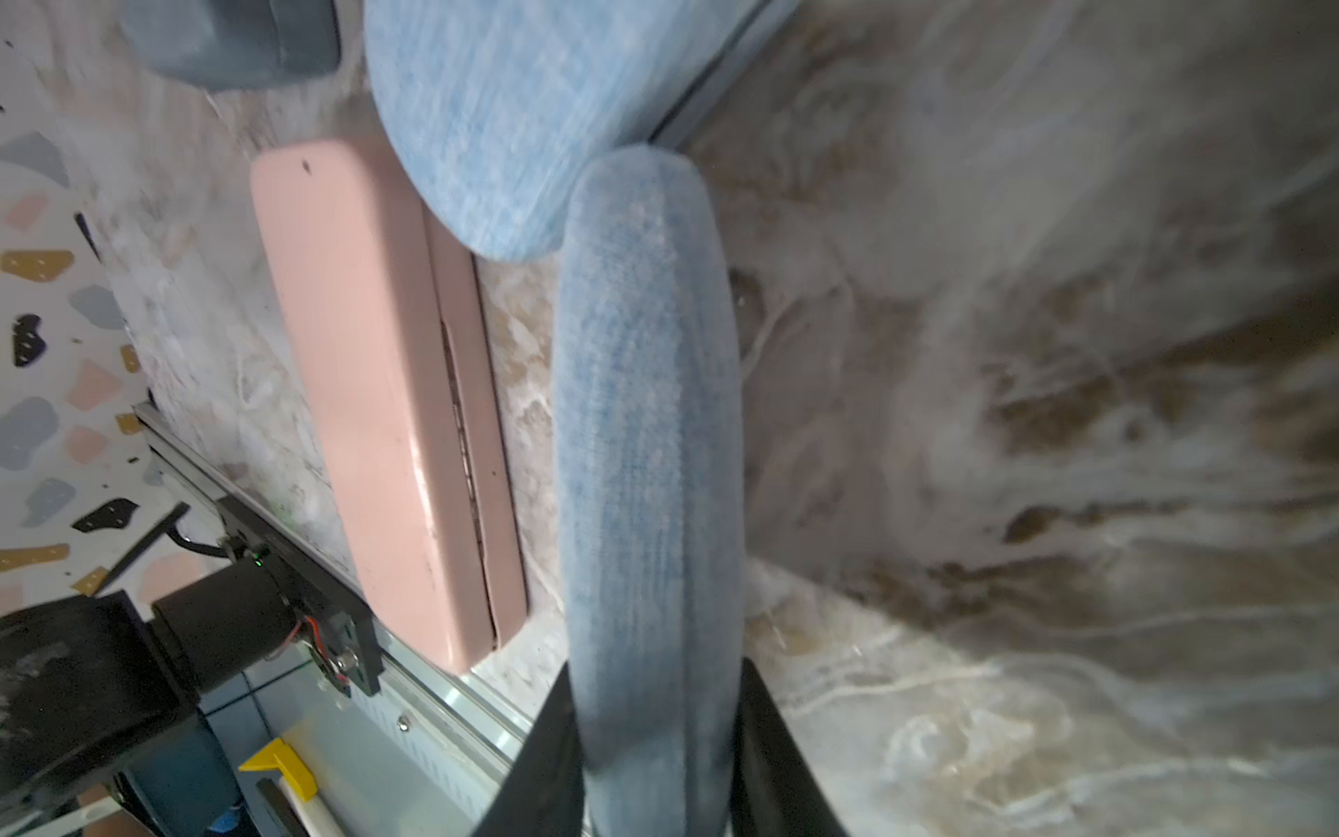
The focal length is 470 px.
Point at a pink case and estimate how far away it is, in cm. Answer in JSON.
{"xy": [374, 271], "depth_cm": 11.5}
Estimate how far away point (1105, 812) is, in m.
0.093
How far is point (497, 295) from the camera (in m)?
0.140
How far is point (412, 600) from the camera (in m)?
0.161
